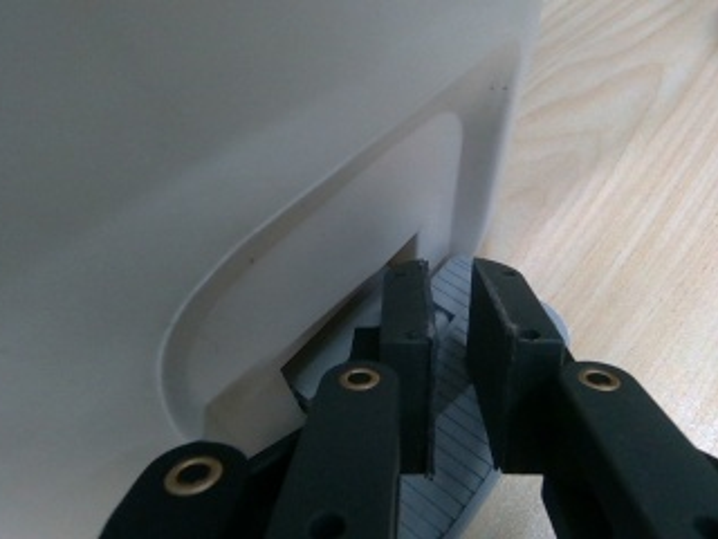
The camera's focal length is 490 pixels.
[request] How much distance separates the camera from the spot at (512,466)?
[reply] Approximately 73mm
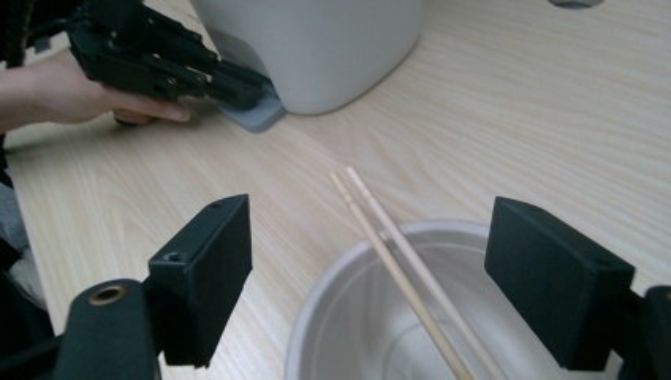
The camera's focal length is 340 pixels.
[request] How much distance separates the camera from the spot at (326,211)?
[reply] Approximately 241mm
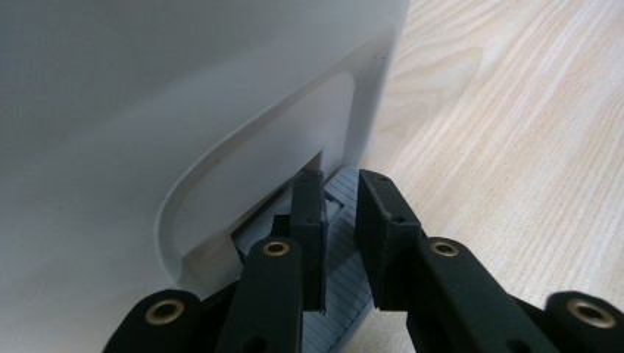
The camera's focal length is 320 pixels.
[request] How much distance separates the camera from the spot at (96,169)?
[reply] Approximately 46mm
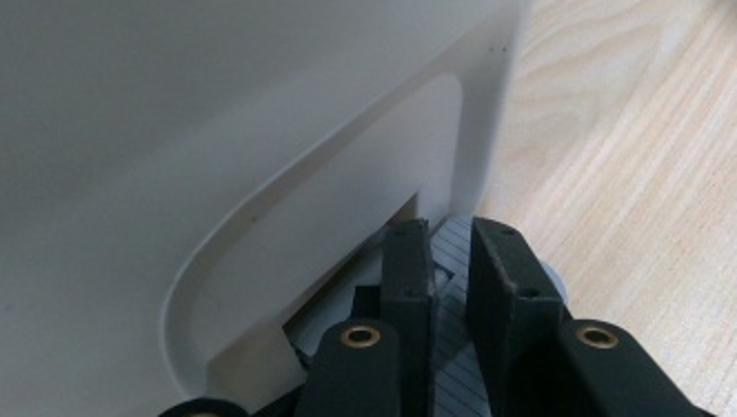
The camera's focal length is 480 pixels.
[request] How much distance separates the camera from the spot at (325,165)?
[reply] Approximately 70mm
